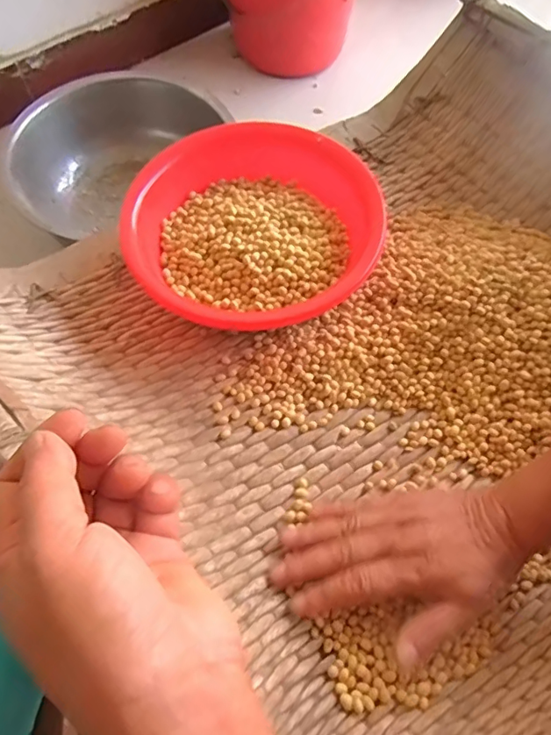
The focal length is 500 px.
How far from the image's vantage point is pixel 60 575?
0.156 m

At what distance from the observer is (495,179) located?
20.65 inches

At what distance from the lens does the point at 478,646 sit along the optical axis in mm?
338

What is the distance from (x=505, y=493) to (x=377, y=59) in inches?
62.75

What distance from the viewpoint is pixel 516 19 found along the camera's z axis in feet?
1.705

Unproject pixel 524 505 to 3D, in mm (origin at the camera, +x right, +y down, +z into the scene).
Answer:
(163, 90, 330)

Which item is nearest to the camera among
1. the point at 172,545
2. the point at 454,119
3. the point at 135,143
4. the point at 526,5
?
the point at 172,545

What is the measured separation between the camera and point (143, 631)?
15.5 centimetres

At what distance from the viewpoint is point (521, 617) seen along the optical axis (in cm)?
35.6

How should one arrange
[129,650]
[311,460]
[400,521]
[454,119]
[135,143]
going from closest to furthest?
[129,650] < [400,521] < [311,460] < [454,119] < [135,143]

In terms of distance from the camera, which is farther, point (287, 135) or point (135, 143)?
point (135, 143)

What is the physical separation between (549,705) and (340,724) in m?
0.123

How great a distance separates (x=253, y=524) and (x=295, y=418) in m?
0.096

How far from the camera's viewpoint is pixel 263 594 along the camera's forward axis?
0.339m

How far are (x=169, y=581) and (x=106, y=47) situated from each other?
4.155 ft

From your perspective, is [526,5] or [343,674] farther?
[526,5]

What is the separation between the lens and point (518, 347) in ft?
1.378

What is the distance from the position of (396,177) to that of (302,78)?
31.00 inches

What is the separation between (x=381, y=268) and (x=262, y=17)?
891mm

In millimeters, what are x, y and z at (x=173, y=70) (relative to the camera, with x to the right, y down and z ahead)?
(-239, -694, 1178)

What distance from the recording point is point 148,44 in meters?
1.170

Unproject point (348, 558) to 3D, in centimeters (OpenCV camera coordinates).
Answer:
(4.9, 12.9, 34.0)

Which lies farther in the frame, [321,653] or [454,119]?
[454,119]
